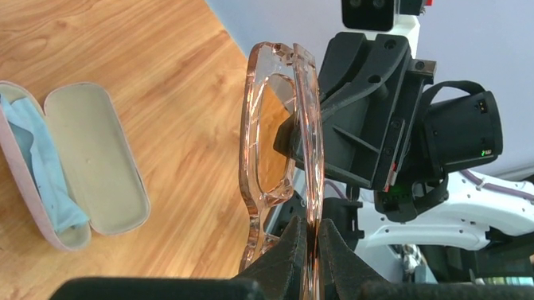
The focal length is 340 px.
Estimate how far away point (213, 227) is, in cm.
48.3
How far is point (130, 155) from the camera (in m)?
0.371
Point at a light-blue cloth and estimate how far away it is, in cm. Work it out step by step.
Position in the image: (68, 217)
Endpoints: (15, 101), (72, 227)
Span in pixels = sqrt((72 - 15)^2 + (227 - 101)^2) = 138 px
Real span: about 12.1 cm
Depth = focal length * real span / span in pixels = 340 * 12.1 / 138 = 29.8 cm
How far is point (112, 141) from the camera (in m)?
0.370
